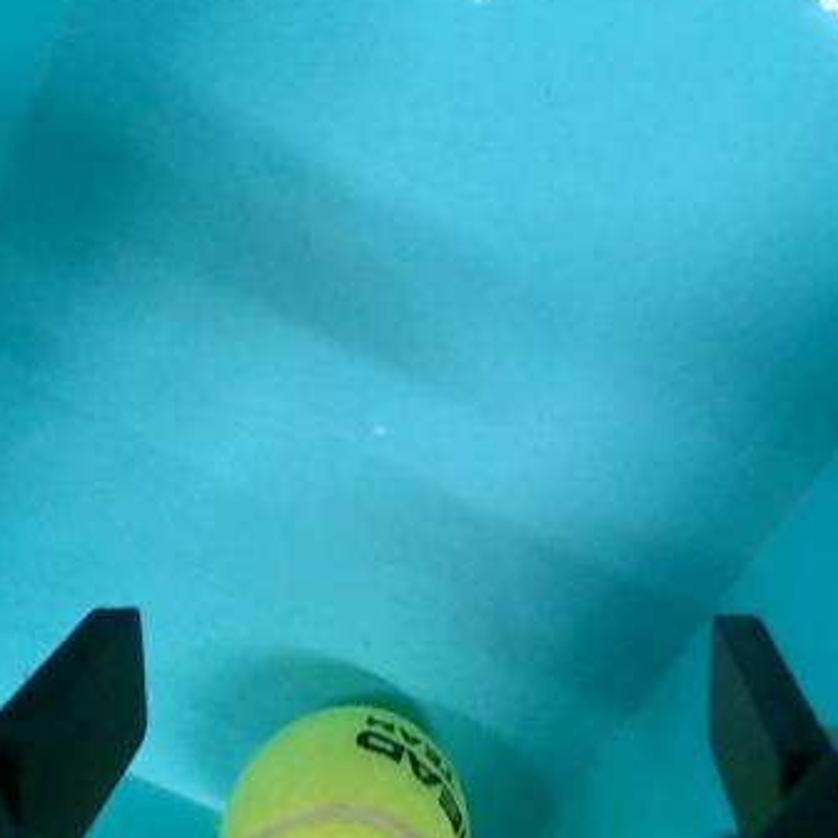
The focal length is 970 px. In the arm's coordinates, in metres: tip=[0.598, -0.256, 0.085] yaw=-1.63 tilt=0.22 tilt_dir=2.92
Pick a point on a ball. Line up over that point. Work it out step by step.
Ball: at (347, 801)
Going straight down, the gripper lands at: (465, 412)
Gap right in the image: about -0.028 m
Gap up in the image: about -0.086 m
Image right, in the arm's axes = (cos(yaw), sin(yaw)) = (cos(-1.63), sin(-1.63)) = (-0.059, -0.998)
Image up, in the arm's axes = (-sin(yaw), cos(yaw)) = (0.998, -0.059)
Move = gap right * image right + gap up * image up = -0.028 * (-0.059, -0.998) + (-0.086) * (0.998, -0.059) = (-0.084, 0.033) m
Goal = tip + move = (0.598, -0.256) + (-0.084, 0.033) = (0.514, -0.223) m
Distance to move = sqrt((-0.084)^2 + 0.033^2) = 0.090 m
Lined up before moving (within 0.02 m)? 0.090 >= 0.02, so no
